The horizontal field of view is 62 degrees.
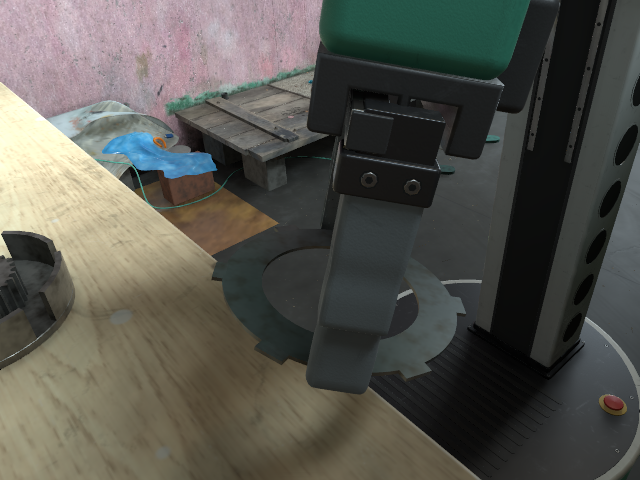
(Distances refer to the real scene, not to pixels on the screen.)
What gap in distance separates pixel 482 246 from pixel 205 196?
115.6 centimetres

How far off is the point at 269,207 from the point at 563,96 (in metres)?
1.500

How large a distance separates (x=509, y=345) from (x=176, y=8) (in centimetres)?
196.5

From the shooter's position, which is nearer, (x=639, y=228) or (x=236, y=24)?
(x=639, y=228)

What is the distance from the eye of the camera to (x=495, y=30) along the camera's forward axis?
0.123 metres

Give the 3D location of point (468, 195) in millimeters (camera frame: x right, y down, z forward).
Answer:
(608, -182, 2192)

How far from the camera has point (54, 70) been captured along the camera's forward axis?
2079mm

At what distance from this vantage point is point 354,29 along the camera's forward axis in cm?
12.5

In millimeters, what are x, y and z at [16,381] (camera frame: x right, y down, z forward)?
(-177, 83, 312)

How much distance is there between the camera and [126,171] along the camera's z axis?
2298 mm

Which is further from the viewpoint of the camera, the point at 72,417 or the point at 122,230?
the point at 122,230

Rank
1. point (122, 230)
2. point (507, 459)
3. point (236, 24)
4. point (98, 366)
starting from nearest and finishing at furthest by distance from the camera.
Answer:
point (98, 366), point (122, 230), point (507, 459), point (236, 24)

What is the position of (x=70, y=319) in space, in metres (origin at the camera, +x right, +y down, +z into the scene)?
(-0.165, 0.053, 0.355)

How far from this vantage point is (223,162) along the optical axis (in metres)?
2.528

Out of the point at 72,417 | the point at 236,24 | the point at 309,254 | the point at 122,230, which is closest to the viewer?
the point at 72,417

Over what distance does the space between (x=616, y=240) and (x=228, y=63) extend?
183.3 cm

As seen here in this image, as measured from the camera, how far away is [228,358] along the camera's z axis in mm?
319

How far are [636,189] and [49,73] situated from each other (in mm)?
2371

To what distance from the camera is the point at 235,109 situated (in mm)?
2422

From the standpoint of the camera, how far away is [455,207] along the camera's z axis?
212.0 centimetres

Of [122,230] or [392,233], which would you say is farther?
[122,230]

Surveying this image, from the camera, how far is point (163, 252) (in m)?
0.414

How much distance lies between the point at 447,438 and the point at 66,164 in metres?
0.769
